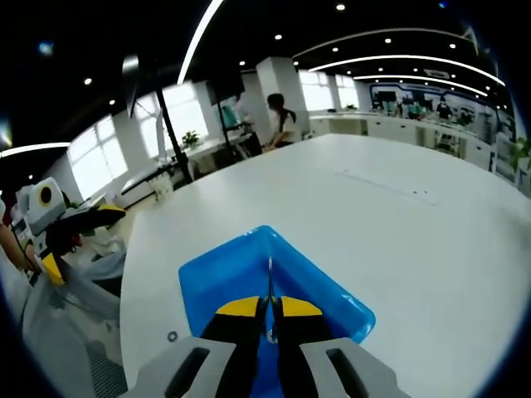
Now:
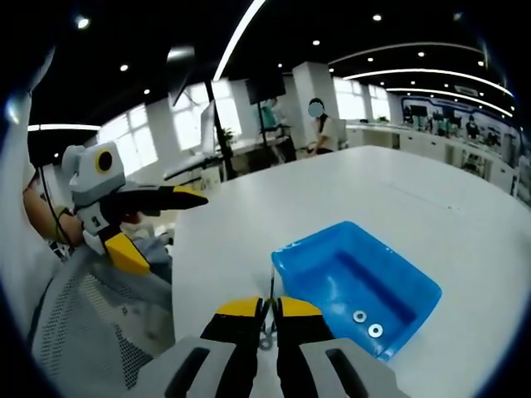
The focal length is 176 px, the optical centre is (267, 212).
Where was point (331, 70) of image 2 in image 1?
[295, 63]
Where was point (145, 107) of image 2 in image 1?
[112, 118]
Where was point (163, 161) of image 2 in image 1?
[133, 170]
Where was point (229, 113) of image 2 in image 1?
[194, 115]
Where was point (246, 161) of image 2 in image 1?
[213, 161]
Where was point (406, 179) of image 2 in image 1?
[364, 165]
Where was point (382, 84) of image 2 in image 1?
[349, 73]
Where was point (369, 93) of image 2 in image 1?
[336, 83]
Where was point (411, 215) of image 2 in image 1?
[363, 206]
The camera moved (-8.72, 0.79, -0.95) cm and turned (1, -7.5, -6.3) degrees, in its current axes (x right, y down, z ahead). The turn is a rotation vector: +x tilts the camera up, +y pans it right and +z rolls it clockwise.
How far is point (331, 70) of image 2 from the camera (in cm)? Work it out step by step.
Match in image 1: (295, 63)
Lens distortion: too large to triangulate
Depth by eye ≈ 347.9 cm
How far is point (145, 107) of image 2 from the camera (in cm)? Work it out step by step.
Match in image 1: (112, 118)
Lens distortion: too large to triangulate
Depth by eye ≈ 286.7 cm
